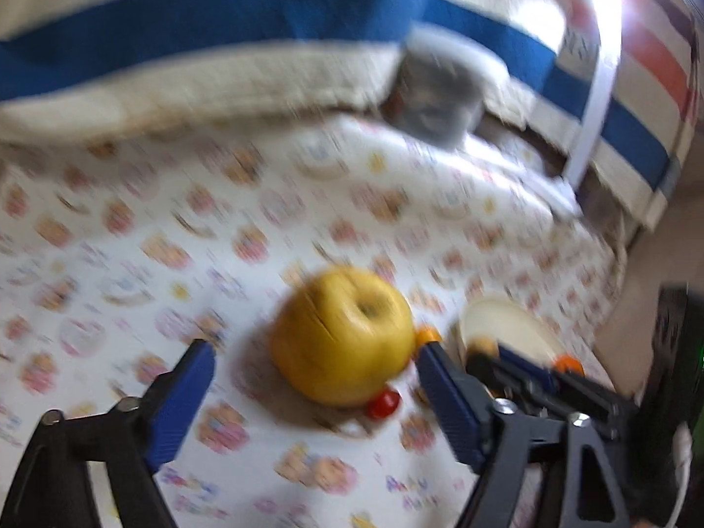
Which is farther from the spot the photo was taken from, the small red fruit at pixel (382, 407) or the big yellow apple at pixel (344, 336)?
the small red fruit
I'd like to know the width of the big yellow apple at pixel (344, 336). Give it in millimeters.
It's about 86 millimeters across.
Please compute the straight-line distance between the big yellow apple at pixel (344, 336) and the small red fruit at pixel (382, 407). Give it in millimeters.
Somewhere around 67 millimeters.
